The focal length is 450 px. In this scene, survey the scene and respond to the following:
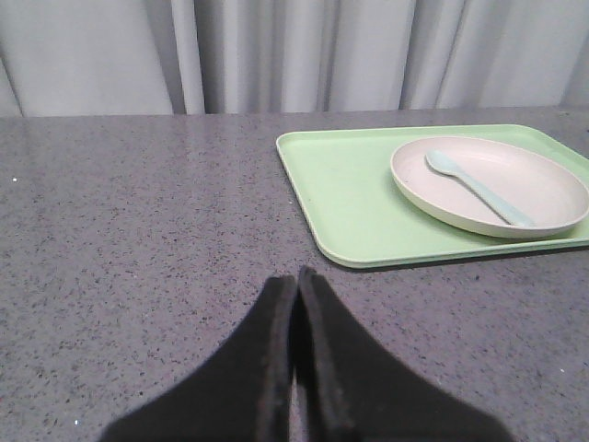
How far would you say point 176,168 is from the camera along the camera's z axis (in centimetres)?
51.1

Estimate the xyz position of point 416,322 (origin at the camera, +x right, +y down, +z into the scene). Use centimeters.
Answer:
(8.9, 8.9, 33.1)

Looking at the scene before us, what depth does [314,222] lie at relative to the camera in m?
0.432

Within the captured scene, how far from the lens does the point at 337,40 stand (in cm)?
66.9

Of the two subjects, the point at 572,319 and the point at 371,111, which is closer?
the point at 572,319

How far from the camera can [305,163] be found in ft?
1.759

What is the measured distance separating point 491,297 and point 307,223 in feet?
0.541

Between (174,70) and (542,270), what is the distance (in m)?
0.510

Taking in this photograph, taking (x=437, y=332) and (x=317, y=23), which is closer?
(x=437, y=332)

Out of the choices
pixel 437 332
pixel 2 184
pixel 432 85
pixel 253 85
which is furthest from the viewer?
pixel 432 85

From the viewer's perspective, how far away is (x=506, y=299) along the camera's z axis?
1.171ft

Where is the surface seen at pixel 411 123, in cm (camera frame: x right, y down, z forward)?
(17.3, -11.4, 67.0)

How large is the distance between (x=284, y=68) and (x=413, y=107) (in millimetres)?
225

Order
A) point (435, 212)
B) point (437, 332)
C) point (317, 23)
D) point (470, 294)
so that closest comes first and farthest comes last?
point (437, 332) → point (470, 294) → point (435, 212) → point (317, 23)

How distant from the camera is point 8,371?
27.9cm

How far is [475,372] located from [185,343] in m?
0.192

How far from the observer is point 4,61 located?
0.569m

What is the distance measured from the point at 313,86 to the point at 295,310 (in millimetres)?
604

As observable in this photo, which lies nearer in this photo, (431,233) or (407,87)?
(431,233)

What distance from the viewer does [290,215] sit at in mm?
444

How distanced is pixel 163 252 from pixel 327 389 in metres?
0.336

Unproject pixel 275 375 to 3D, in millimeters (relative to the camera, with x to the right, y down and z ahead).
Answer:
(-3, 28, 73)

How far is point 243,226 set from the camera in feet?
1.388
